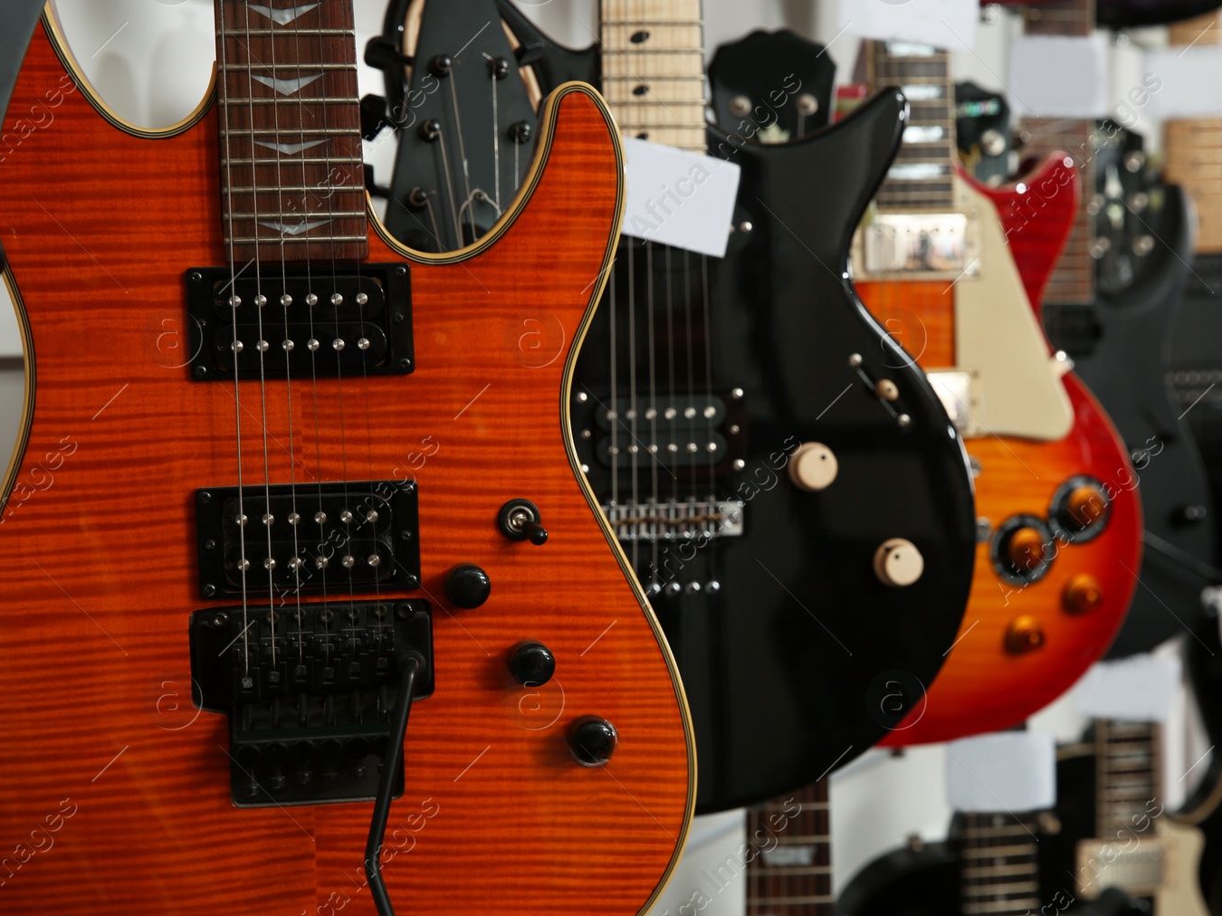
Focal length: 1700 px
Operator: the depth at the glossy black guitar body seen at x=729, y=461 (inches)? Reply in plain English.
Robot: I'd say 39.6 inches.
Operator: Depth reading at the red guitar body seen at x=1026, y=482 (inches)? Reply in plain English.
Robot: Somewhere near 46.2 inches.
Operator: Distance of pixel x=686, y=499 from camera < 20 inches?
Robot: no
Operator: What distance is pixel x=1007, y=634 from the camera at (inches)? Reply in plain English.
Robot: 45.8 inches, roughly.
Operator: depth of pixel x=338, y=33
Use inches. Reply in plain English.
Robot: 35.5 inches, roughly.
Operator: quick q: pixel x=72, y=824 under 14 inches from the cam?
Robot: no
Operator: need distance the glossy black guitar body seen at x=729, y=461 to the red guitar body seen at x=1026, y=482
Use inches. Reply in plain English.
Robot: roughly 10.5 inches
